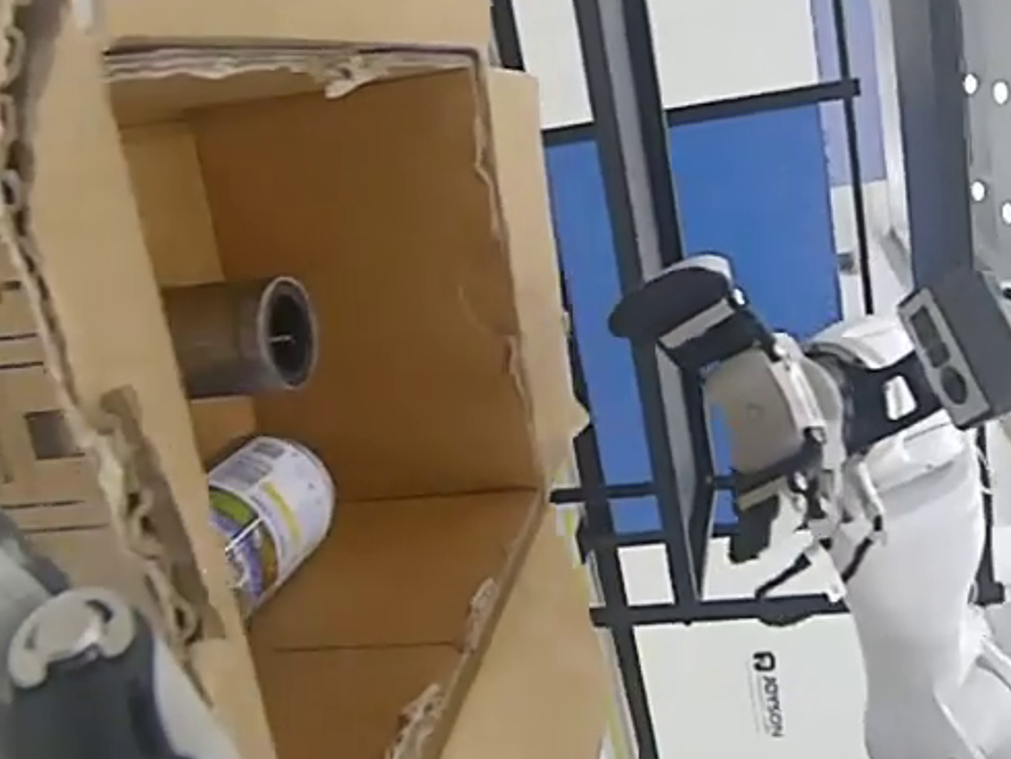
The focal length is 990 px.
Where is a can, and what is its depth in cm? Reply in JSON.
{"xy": [267, 493], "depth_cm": 42.2}
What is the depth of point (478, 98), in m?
0.47
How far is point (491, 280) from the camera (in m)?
0.49
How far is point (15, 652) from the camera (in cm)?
7.8
